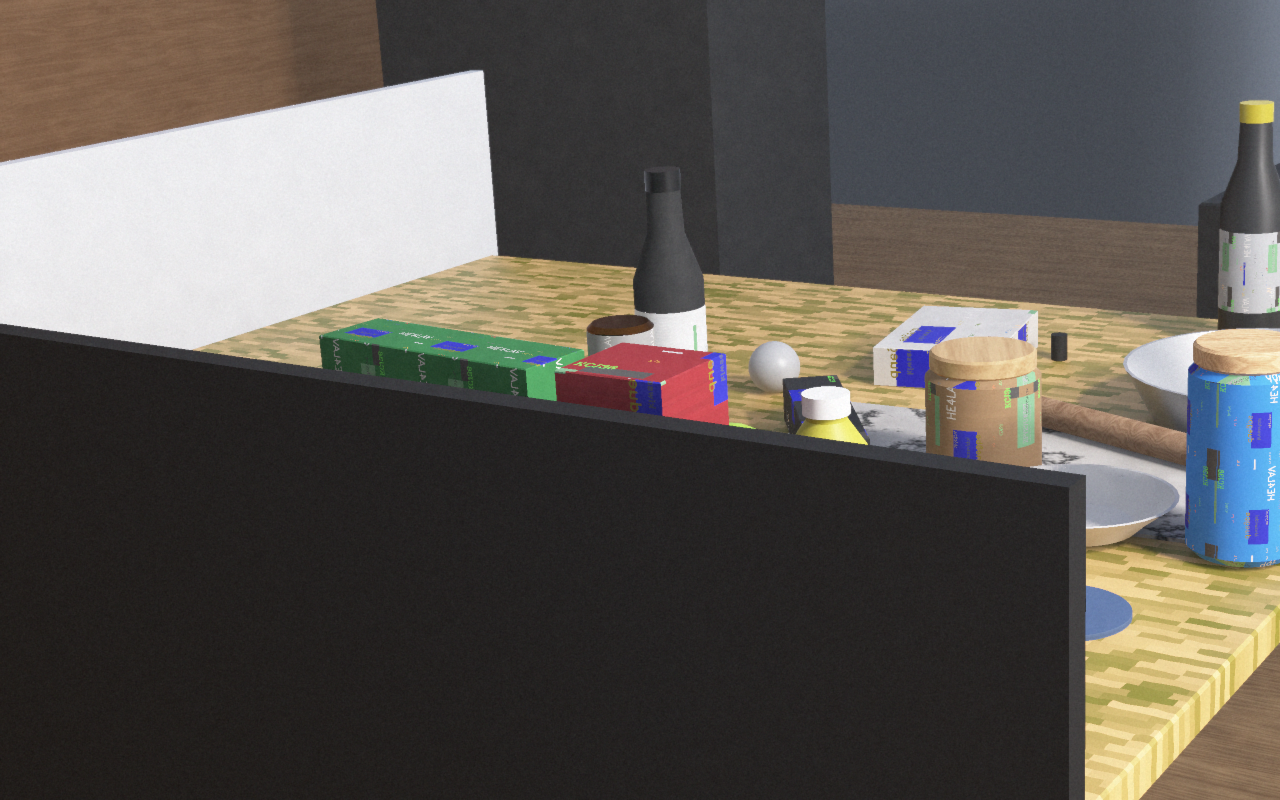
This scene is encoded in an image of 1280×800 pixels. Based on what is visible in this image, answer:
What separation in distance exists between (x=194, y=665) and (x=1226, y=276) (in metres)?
1.024

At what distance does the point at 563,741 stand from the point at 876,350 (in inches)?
29.07

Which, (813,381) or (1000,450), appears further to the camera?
(813,381)

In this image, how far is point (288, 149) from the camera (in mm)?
2172

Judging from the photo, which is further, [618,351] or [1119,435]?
[1119,435]

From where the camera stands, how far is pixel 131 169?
6.543 feet

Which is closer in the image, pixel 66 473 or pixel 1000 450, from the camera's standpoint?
pixel 66 473

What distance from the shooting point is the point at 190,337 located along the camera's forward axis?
6.839 ft

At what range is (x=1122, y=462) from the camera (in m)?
1.531

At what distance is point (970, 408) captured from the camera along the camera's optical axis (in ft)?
4.770

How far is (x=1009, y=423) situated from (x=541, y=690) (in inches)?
19.10

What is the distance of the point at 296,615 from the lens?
1.246 m

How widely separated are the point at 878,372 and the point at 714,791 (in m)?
0.770

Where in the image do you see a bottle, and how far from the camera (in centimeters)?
(1251, 227), 178.6 centimeters

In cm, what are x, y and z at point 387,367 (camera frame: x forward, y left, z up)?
(139.1, 18.0, 2.3)

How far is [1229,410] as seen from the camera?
1.274 meters

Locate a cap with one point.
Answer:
[1059, 346]

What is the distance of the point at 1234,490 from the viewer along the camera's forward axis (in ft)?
4.221

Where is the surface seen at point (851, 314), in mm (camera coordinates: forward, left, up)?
(2065, -224, 90)
